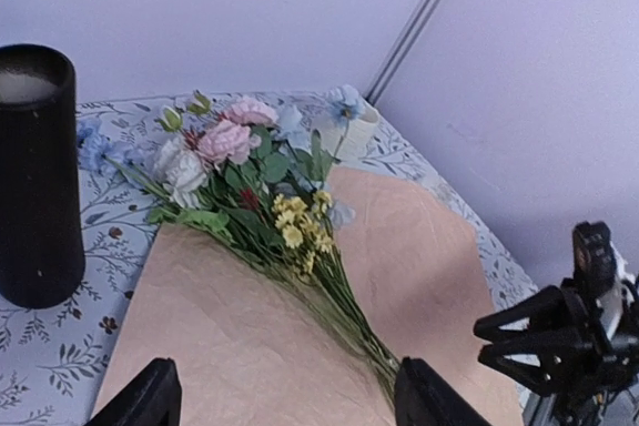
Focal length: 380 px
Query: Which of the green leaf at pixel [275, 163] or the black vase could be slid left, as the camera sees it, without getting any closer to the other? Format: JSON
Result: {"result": "the black vase"}
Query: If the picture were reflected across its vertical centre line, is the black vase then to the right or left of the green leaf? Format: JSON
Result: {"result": "right"}
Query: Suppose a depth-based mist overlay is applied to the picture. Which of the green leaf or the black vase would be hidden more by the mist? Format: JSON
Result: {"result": "the green leaf"}
